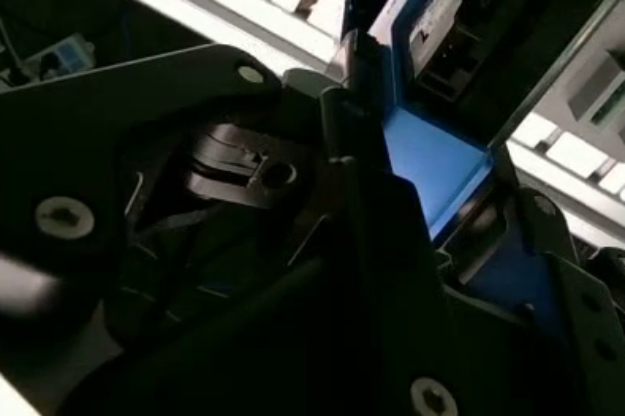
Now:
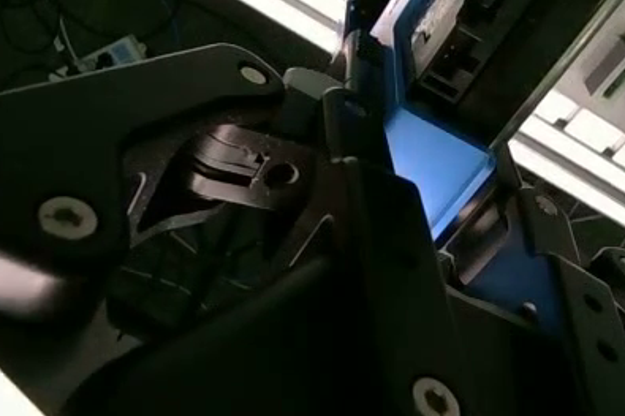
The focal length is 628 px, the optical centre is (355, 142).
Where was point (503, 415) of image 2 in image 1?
on the gripper
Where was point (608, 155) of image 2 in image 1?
[594, 181]
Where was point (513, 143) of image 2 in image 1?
hidden
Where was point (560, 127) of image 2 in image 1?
[542, 151]
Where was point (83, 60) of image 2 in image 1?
[25, 62]
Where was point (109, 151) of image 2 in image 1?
on the gripper
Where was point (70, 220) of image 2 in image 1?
on the gripper
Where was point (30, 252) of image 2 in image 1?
on the gripper
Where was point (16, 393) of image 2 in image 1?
on the gripper
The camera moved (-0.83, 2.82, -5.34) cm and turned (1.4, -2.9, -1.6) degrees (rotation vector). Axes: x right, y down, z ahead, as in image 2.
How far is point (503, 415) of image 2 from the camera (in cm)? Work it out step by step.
In image 1: it moves with the camera, so can't triangulate
Estimated depth ≈ 7.8 cm
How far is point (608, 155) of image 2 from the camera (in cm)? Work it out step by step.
In image 1: (594, 181)
Lens distortion: small
With the camera's turn undone = (594, 181) rotated by (-1.4, 2.9, 1.6) degrees = (630, 205)
Shift in y = 205 - 155 = 50 px
Pixels from centre = 205 - 142 = 63 px
Depth = (focal length · move down - pixels from centre · move ahead) / shift = (628 · 2.82 - 63 · (-5.34)) / 50 = (1770.96 - (-336.42)) / 50 = 2107.38 / 50 = 42.1 cm
